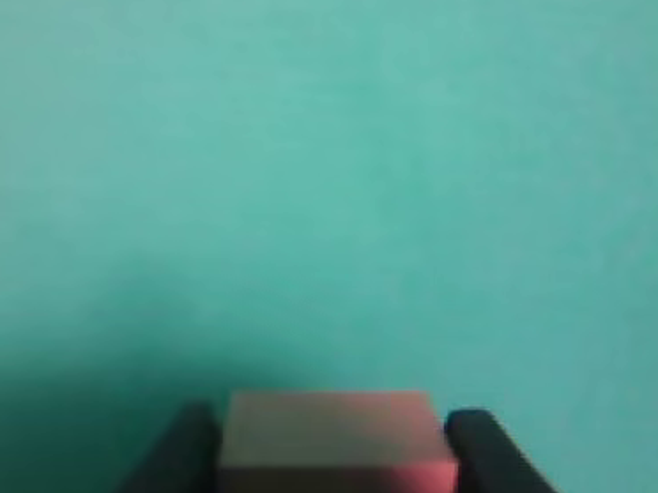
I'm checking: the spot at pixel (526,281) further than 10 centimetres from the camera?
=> yes
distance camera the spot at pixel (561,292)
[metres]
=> Roughly 0.161 metres from the viewpoint.
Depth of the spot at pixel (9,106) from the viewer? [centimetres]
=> It's roughly 16.0 centimetres from the lens.
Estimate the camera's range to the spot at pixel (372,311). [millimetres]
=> About 163 millimetres from the camera.
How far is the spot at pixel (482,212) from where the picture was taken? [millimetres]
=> Around 158 millimetres.
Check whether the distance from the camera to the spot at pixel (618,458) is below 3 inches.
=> no
